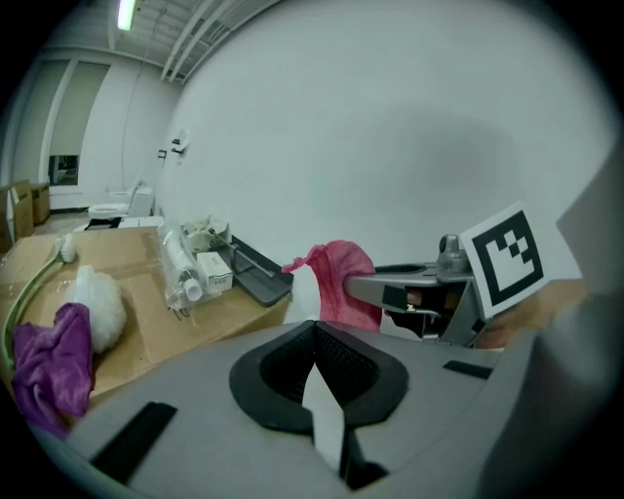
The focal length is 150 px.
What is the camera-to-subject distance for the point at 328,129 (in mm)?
290

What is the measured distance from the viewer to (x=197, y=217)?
0.656 meters

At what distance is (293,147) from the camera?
1.112 ft

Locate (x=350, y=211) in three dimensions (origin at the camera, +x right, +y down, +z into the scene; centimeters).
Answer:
(7.8, -7.5, 29.0)

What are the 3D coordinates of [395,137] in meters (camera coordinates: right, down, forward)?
(0.164, -0.219, 0.227)

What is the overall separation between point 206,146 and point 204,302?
2.679 ft

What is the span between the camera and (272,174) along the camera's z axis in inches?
14.99

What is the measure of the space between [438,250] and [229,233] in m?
0.608

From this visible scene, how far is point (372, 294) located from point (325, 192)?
0.246 metres

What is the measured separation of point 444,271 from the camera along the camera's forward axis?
0.106 m

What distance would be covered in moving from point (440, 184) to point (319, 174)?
24.7 cm

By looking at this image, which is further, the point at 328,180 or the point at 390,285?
the point at 328,180

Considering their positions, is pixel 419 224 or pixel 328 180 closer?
pixel 419 224

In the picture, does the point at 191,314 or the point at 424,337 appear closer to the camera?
the point at 424,337

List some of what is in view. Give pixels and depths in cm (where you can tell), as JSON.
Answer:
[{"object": "cardboard box", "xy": [146, 312]}, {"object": "grey tray", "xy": [258, 273]}, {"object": "pink cloth", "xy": [336, 278], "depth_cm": 17.0}]

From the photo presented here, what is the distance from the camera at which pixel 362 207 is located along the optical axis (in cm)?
27.8

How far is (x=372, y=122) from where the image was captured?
24.1 cm

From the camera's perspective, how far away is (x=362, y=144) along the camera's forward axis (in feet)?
0.854
